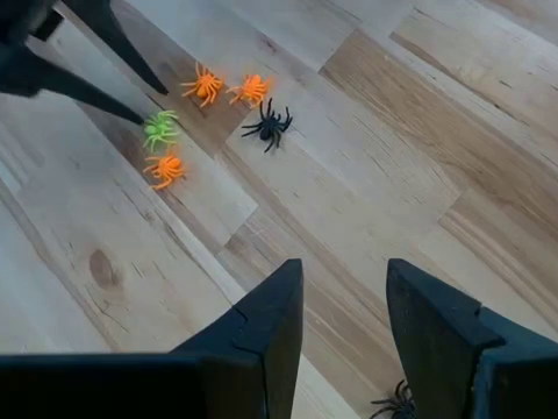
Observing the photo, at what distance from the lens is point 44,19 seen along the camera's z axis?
240mm

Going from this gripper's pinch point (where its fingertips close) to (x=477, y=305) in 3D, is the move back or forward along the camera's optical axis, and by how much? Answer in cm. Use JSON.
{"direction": "back", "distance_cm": 3.5}

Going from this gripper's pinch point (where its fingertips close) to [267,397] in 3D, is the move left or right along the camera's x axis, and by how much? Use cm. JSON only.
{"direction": "left", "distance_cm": 2.2}

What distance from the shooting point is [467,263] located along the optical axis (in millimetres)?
192

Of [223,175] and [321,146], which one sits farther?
[223,175]

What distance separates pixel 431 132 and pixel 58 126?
0.284 meters

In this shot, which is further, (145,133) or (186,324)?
(145,133)

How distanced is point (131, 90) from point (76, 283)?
0.482 ft

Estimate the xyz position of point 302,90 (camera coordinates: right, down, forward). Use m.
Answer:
(0.016, -0.077, 0.245)

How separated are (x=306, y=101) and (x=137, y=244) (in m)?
0.150

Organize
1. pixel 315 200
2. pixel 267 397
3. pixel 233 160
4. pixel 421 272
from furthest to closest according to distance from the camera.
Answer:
pixel 233 160 → pixel 315 200 → pixel 421 272 → pixel 267 397

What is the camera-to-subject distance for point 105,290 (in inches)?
10.66

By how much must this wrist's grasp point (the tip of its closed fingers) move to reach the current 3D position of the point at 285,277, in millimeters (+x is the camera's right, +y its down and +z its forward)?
(-19, -2, -16)

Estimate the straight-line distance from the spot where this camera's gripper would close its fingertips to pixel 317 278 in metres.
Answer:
0.114

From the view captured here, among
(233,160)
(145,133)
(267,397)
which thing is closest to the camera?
(267,397)

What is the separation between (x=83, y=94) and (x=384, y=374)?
9.54 inches

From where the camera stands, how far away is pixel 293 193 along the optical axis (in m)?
0.234

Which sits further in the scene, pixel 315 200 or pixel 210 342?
pixel 315 200

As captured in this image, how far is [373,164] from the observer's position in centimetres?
22.0

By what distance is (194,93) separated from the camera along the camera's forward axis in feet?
0.902

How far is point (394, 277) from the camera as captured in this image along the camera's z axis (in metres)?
0.094

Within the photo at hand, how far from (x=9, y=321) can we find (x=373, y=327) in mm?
267

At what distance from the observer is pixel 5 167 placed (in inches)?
12.92

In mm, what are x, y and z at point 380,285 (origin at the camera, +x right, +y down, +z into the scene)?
(57, 42, 206)

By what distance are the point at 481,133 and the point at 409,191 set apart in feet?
0.167

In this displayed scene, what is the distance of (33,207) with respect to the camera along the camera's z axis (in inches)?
12.16

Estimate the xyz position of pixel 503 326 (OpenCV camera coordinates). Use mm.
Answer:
(40, 21, 64)
